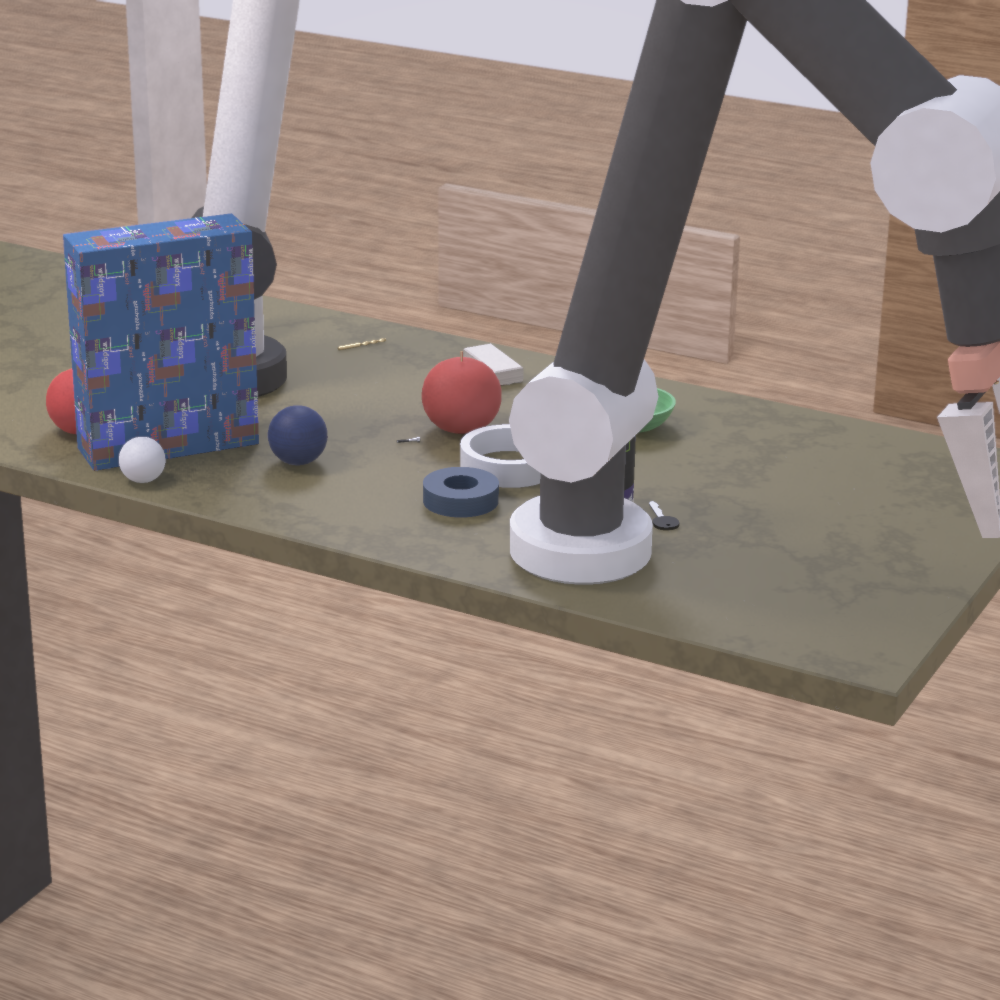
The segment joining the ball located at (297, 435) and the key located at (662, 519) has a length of 0.35 meters.
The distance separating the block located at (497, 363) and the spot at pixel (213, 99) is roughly 4.51 meters.
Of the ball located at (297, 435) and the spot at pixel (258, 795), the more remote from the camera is the spot at pixel (258, 795).
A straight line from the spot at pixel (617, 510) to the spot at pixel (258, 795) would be 1.52 meters long.
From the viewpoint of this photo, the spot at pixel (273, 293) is 5.35 meters away.
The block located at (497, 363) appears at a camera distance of 2.46 meters.
